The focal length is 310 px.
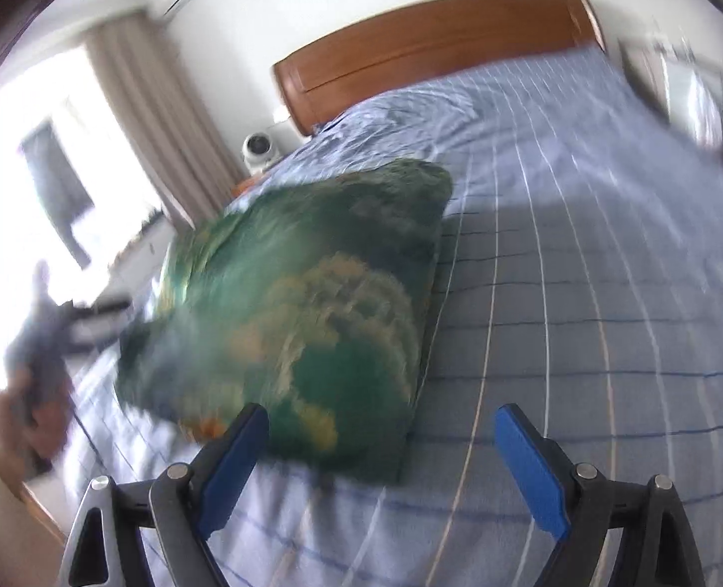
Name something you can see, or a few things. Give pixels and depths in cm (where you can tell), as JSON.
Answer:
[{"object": "curtain", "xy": [156, 109], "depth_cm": 147.9}, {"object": "wooden headboard", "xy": [424, 49]}]

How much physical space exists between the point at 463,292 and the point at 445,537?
0.198 metres

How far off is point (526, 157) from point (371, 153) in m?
0.512

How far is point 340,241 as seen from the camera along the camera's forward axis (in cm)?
22.7

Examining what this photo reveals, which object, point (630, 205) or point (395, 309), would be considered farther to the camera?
point (630, 205)

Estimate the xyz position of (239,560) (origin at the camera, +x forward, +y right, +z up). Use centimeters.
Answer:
(14.6, -9.3, -18.8)

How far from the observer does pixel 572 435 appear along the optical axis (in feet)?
0.435

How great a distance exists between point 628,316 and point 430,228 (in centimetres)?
18.6

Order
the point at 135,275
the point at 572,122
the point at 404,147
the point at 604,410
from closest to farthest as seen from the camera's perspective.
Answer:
the point at 604,410
the point at 572,122
the point at 404,147
the point at 135,275

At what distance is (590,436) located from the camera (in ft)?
0.414

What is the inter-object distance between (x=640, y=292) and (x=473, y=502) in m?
0.203

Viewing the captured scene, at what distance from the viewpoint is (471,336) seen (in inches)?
8.80

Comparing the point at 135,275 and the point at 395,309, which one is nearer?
the point at 395,309

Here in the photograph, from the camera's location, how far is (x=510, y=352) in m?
0.196

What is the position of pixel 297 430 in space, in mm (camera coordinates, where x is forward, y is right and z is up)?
(157, -37, -76)

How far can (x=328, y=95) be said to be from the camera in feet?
5.005

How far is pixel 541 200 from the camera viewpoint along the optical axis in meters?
0.317

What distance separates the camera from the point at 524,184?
412 millimetres
